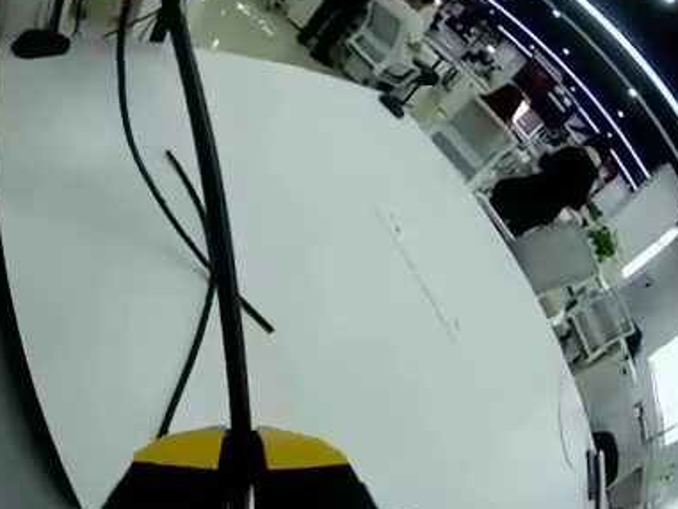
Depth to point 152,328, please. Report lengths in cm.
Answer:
30.0 cm
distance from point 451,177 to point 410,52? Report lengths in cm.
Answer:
199.4 cm
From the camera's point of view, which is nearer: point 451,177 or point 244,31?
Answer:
point 451,177
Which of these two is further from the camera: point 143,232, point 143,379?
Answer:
point 143,232
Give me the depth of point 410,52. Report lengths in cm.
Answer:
257.0 cm
